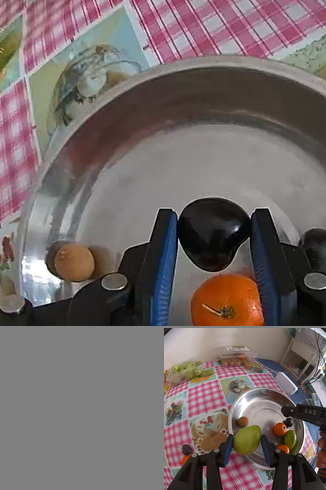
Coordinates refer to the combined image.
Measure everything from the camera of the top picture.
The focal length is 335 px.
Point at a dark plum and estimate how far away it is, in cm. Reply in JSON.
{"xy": [212, 233], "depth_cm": 11.6}
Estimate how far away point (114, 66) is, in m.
0.249
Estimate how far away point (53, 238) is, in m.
0.199
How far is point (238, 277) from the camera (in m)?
0.149
